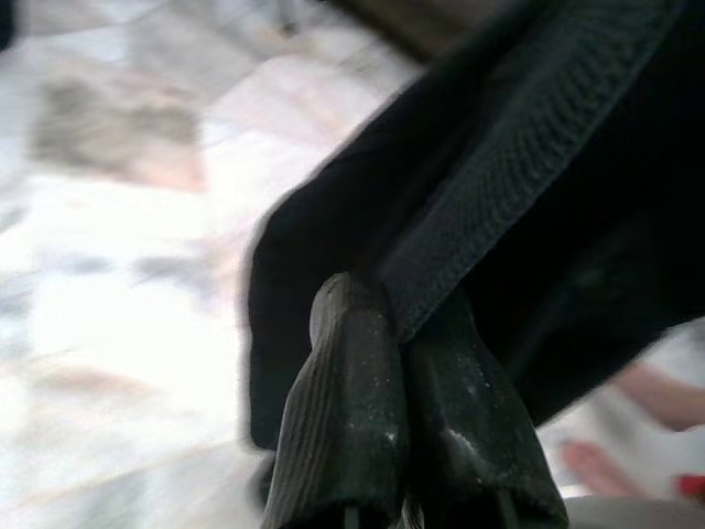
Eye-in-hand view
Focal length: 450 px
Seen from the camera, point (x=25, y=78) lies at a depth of 0.930 m.
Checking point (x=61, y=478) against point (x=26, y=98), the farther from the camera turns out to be point (x=26, y=98).
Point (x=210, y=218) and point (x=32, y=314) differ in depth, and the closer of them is point (x=32, y=314).
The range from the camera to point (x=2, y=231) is 0.770 m.
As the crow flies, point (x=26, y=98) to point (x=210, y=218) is 0.455 m.
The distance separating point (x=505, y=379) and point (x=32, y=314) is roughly 0.846 m.
